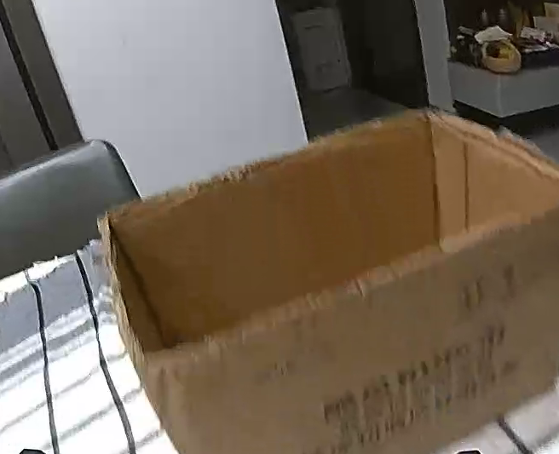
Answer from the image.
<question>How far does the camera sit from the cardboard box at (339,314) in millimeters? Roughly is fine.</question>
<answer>201 millimetres</answer>
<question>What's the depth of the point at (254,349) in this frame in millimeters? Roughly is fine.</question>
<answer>194 millimetres</answer>
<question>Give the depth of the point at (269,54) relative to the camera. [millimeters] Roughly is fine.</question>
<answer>1403 millimetres</answer>
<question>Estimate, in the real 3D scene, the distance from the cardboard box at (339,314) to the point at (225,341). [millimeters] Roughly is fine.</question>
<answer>46 millimetres</answer>
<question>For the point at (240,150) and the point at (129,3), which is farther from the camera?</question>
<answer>the point at (240,150)</answer>
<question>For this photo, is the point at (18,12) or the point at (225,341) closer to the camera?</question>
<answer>the point at (225,341)</answer>
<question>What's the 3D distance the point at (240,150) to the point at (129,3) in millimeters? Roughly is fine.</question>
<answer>522 millimetres</answer>
